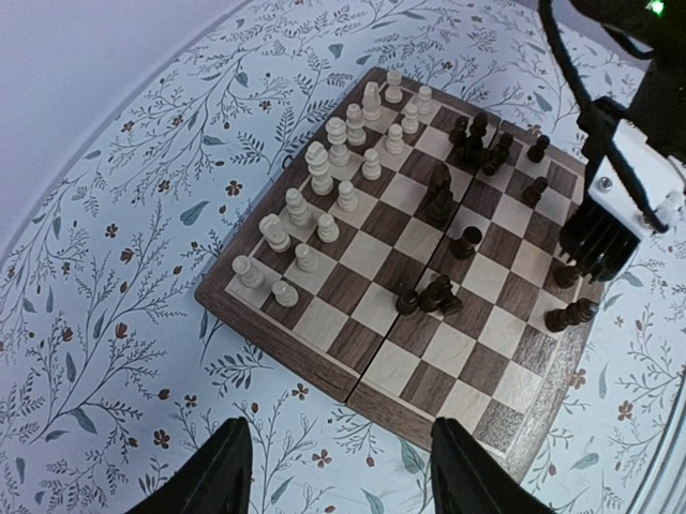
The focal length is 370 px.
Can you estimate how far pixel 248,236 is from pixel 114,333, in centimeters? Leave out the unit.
16.2
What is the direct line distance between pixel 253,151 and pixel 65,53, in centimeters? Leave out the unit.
28.1
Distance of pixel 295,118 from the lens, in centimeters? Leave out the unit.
35.9
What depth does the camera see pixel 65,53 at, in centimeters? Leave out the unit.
30.6
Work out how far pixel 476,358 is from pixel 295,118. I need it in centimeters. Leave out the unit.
28.3
